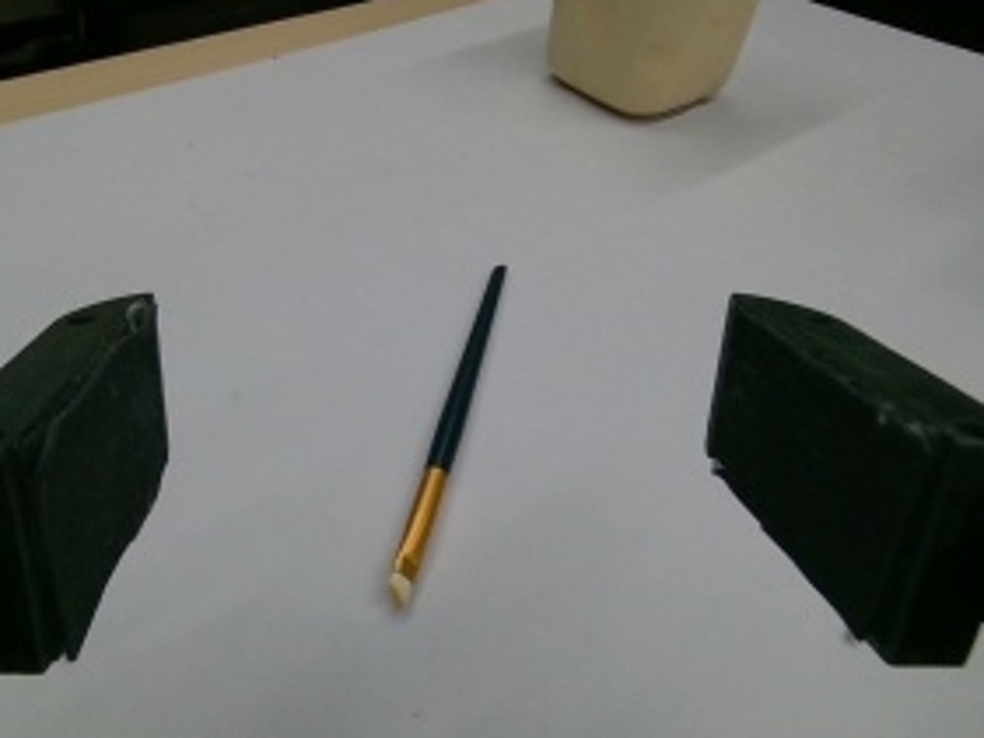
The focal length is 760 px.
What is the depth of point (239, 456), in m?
0.23
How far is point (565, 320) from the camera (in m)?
0.28
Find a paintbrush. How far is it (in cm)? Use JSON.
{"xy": [456, 431], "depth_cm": 23.4}
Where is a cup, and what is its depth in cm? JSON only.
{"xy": [656, 12], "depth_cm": 36.2}
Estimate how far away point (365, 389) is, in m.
0.25
